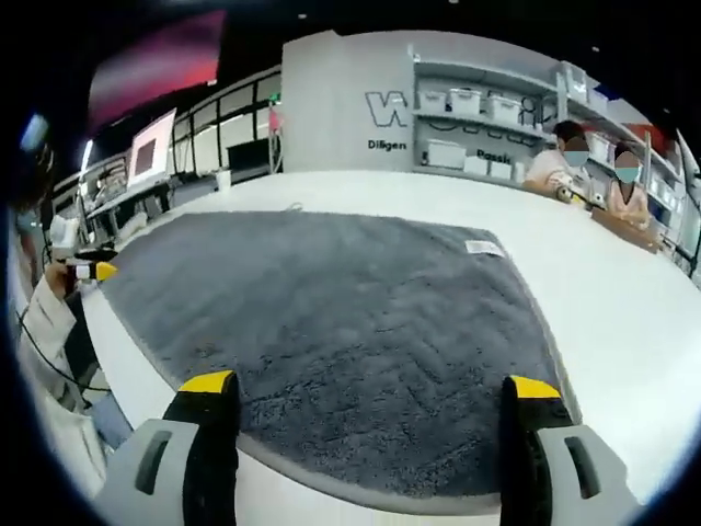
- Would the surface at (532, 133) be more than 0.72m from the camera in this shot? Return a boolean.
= True
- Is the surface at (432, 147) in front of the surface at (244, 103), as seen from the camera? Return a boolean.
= True
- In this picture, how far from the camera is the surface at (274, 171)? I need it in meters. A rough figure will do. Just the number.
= 2.7
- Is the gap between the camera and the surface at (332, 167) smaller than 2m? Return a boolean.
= False
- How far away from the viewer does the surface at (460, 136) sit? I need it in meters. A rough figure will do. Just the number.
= 2.2
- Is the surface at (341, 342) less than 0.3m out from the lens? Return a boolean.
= True
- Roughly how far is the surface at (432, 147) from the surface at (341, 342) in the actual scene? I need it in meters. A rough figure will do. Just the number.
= 2.4
